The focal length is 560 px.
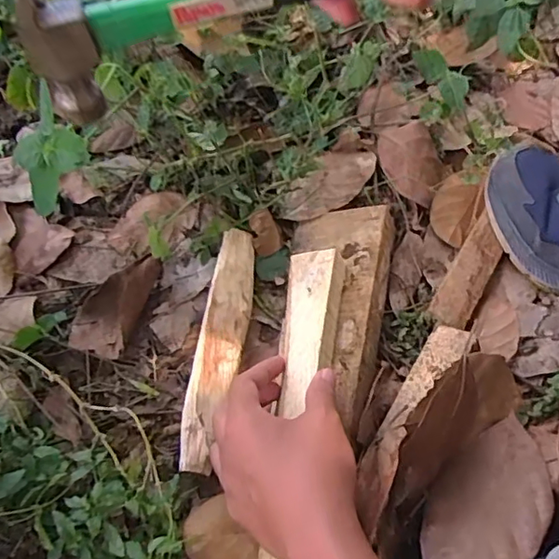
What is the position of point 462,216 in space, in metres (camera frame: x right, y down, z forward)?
(0.177, -0.061, 0.545)

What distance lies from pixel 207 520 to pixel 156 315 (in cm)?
17.7

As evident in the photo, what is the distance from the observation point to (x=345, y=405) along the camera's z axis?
1.380ft

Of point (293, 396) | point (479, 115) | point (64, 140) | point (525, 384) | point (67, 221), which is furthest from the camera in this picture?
point (479, 115)

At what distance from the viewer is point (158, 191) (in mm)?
553

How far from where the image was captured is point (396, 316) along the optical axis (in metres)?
0.486

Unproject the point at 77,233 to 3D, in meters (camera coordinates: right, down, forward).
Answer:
(-0.189, -0.043, 0.529)

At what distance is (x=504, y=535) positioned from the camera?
1.166 ft

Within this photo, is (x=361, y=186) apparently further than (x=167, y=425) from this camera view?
Yes

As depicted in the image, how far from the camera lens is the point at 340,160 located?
21.95 inches

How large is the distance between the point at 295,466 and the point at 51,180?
0.811 feet

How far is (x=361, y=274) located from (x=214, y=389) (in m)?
0.156

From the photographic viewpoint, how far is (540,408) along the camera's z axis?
0.443 metres

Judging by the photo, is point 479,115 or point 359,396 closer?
point 359,396

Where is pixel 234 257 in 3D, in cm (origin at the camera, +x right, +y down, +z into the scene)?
(-4.0, -1.9, 50.0)

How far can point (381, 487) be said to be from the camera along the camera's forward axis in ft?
1.142

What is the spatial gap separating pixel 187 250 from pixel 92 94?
23.6cm

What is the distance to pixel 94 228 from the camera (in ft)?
1.751

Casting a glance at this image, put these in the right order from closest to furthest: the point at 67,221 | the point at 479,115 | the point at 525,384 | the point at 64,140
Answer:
the point at 64,140 → the point at 525,384 → the point at 67,221 → the point at 479,115

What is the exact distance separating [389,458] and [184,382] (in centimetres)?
18.4

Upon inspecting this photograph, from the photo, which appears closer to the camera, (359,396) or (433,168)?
(359,396)

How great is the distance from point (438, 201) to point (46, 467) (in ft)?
1.341

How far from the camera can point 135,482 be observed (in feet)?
1.220
